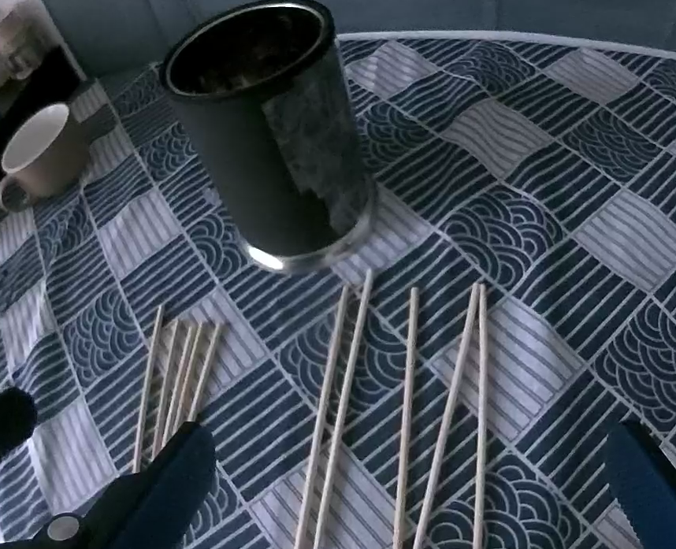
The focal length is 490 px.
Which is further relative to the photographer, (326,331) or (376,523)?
(326,331)

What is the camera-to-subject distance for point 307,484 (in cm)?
27.7

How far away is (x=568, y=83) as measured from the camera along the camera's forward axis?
41.9 centimetres

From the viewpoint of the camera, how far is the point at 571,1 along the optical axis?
0.404 meters

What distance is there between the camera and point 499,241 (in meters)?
0.343

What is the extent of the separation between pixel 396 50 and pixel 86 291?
397 mm

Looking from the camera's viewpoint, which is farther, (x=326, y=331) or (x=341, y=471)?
(x=326, y=331)

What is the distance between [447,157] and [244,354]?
226 mm

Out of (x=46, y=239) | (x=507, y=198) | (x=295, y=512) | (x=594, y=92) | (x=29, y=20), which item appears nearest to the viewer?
(x=295, y=512)

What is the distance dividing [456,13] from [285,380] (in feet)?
1.354

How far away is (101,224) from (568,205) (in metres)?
0.429

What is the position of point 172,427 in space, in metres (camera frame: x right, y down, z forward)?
(-0.119, 0.106, 0.317)

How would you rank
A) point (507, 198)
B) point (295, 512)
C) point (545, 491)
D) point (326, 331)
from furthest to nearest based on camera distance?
point (507, 198), point (326, 331), point (295, 512), point (545, 491)

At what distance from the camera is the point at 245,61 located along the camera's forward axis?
0.987ft

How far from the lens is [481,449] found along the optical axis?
26.7 cm

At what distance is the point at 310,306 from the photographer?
347mm

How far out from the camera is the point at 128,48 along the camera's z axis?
1.882 ft

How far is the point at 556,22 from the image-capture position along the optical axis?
0.433 meters

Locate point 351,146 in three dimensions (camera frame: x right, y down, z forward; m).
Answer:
(0.007, -0.083, 0.307)

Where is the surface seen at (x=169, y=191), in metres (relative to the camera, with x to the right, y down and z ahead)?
(-0.164, -0.080, 0.444)

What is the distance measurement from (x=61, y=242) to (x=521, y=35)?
53.4 cm

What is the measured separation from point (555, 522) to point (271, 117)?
10.96 inches
